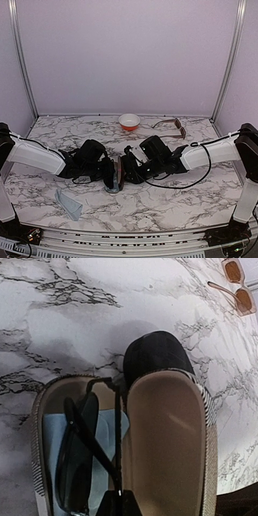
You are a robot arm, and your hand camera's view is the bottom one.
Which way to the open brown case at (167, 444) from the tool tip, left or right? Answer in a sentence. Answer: The lateral correction needed for the open brown case at (167, 444) is to the right.
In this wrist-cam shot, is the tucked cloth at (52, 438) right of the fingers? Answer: nope
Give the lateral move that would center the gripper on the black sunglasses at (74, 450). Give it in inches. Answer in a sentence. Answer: With respect to the gripper tips, the lateral displacement of the black sunglasses at (74, 450) is 0.8 inches to the left.
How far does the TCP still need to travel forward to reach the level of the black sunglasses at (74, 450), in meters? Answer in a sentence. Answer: The approach-axis offset between the TCP and the black sunglasses at (74, 450) is 0.007 meters.
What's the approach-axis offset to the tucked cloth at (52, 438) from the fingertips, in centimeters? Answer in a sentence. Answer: The gripper's remaining advance to be level with the tucked cloth at (52, 438) is 0.7 centimeters.
